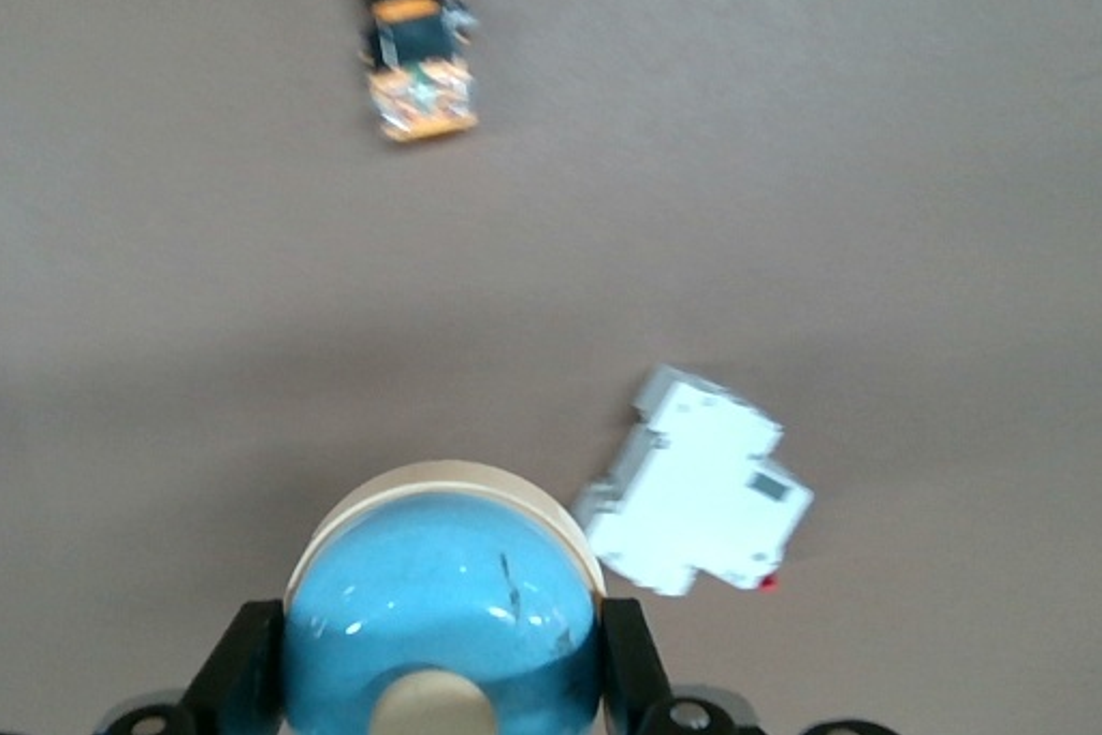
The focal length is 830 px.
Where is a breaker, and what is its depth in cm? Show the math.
Pixel: (694, 508)
Opposite edges: (647, 587), (750, 406)
Size in pixels = √((750 - 647)² + (587 - 406)²) = 208 px
Physical size ≈ 7.8 cm
Distance = focal length × physical size / size in pixels = 830 × 7.8 / 208 = 31.1 cm
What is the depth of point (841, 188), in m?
0.32
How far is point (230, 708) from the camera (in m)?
0.12
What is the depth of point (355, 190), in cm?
32.1
